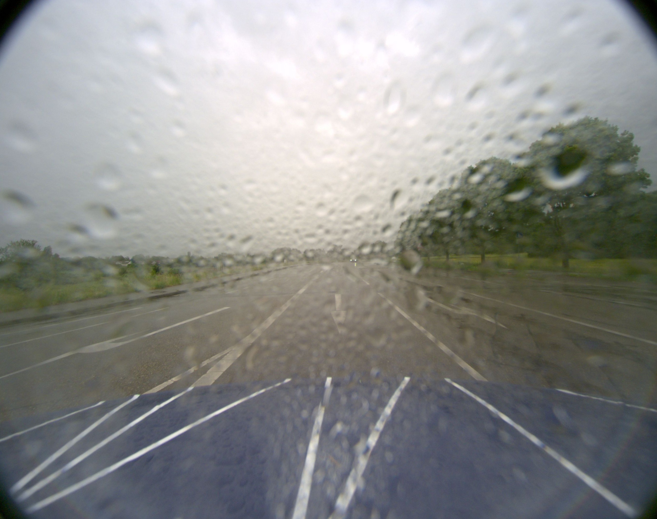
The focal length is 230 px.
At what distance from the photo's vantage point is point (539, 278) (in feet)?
47.9

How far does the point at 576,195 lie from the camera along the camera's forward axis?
1551cm

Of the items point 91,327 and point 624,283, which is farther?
point 624,283

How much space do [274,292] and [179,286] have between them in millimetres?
7773

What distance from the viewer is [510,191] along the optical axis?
19.4 metres

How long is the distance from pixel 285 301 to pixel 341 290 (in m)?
3.13

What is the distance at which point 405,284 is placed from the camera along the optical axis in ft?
41.8

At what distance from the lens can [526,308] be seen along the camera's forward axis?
667 centimetres

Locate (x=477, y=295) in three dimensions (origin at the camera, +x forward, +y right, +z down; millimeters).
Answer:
(8898, 5709, 1279)

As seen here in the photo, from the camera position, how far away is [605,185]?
14257mm

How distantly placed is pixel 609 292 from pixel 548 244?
54.6 m

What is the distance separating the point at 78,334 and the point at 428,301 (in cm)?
1014

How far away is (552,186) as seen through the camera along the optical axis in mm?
15396

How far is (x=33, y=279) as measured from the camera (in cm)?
2880

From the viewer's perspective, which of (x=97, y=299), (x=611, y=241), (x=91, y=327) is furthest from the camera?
(x=611, y=241)

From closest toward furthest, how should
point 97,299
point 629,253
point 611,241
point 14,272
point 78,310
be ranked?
point 78,310 < point 97,299 < point 14,272 < point 629,253 < point 611,241

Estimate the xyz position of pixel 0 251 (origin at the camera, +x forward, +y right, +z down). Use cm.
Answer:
(2842, -4055, -127)

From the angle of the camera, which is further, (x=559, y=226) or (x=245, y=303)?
(x=559, y=226)

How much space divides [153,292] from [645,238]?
62221mm

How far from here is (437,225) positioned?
34.1 metres

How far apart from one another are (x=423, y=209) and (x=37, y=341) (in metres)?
39.8

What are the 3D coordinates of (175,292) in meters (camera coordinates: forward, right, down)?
(12.82, -8.60, 1.69)

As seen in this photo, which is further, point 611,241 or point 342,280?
point 611,241
